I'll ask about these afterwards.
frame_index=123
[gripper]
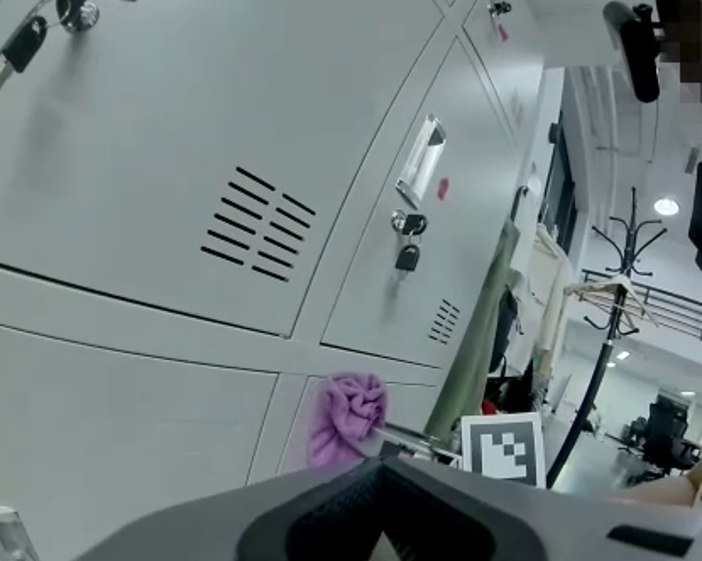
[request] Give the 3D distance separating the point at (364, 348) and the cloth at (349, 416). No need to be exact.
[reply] Approximately 76 millimetres
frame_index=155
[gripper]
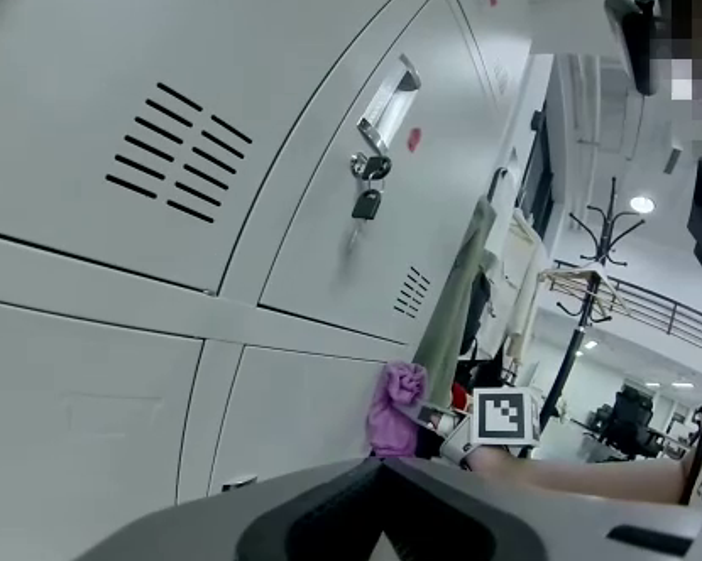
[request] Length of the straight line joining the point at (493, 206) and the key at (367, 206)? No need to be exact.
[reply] Approximately 1018 millimetres
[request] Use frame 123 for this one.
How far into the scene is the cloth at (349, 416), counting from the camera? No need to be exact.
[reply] Approximately 210 millimetres
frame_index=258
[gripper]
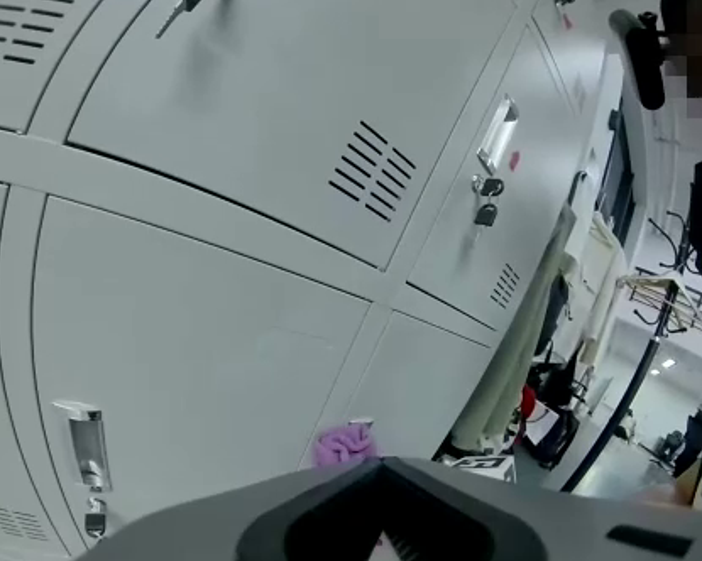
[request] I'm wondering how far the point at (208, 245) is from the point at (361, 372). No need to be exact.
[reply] Approximately 192 millimetres
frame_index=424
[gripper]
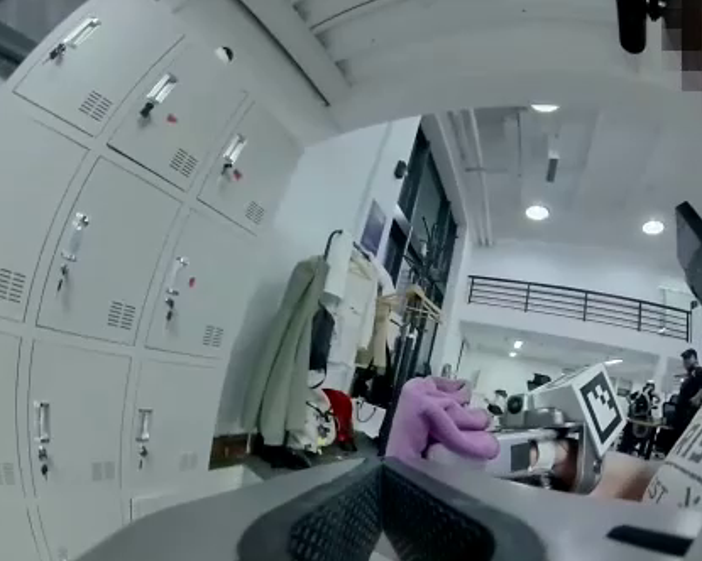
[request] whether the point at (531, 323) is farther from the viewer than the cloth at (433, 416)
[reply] Yes
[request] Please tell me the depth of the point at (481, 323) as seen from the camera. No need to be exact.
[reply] Approximately 5868 millimetres
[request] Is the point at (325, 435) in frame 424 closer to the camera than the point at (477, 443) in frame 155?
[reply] No
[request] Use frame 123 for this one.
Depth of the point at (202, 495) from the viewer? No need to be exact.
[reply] Approximately 162 millimetres
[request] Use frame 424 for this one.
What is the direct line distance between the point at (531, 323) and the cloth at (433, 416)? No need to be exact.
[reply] Approximately 6815 millimetres
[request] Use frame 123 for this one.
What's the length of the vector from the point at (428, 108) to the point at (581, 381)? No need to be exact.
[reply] Approximately 6658 millimetres
